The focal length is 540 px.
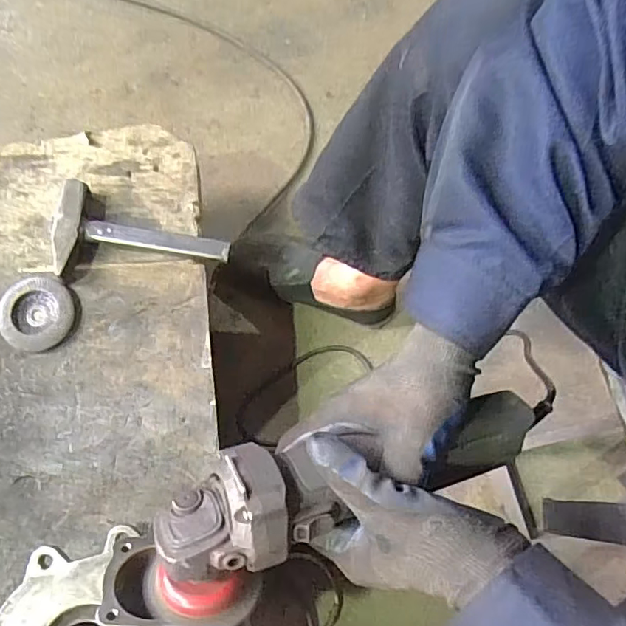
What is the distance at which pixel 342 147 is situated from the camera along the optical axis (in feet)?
1.91

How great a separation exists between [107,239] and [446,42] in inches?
17.23

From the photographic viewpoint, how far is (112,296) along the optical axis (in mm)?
669

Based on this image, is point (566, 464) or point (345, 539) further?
point (566, 464)

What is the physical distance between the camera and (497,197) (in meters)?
0.37

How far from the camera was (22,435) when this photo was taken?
1.959 feet

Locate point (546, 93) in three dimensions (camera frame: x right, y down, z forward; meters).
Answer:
(0.133, -0.124, 0.363)

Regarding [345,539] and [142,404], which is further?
[142,404]

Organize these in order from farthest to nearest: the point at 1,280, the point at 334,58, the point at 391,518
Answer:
the point at 334,58
the point at 1,280
the point at 391,518

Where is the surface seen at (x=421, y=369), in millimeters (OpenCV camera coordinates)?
(68, 40, 363)

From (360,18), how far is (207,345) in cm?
74.1

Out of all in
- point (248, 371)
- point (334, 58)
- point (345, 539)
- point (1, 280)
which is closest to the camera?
point (345, 539)

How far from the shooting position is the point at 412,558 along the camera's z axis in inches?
11.99

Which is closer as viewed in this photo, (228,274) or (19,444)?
(19,444)

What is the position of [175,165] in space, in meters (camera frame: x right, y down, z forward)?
(-0.185, -0.187, 0.721)

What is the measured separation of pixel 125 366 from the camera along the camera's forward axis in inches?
25.19

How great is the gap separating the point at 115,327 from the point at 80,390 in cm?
9.1

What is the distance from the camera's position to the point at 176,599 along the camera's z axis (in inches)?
13.17

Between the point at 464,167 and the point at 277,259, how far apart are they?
0.47 m

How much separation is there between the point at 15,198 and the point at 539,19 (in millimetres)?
630

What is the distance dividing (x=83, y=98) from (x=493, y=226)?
85.0 cm

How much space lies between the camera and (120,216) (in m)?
0.70

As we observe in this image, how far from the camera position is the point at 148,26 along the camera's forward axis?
1.03 meters
